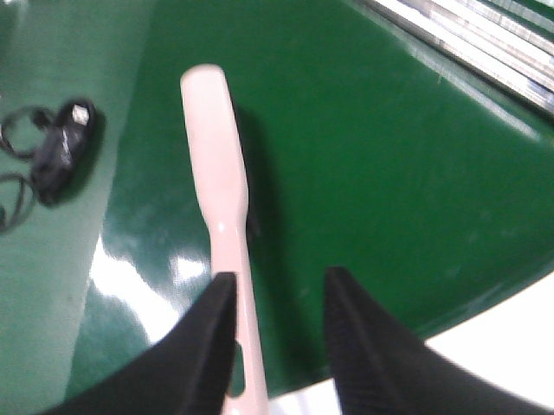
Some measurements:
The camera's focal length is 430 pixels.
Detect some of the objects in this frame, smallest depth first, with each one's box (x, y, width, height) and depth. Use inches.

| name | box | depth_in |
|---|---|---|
| pink plastic spatula | [181, 65, 87, 350] | 11.4 |
| black cable connector | [0, 98, 97, 135] | 14.7 |

